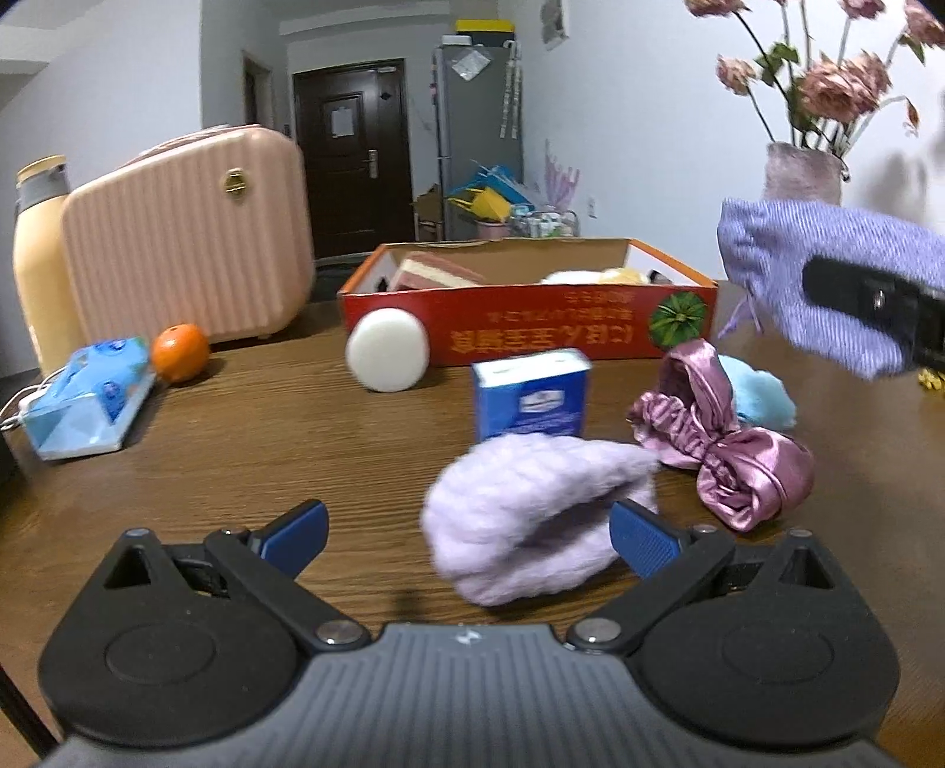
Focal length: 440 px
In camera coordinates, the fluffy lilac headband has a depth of 16 cm.
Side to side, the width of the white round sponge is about 7 cm.
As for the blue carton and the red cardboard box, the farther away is the red cardboard box.
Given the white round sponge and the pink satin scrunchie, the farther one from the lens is the white round sponge.
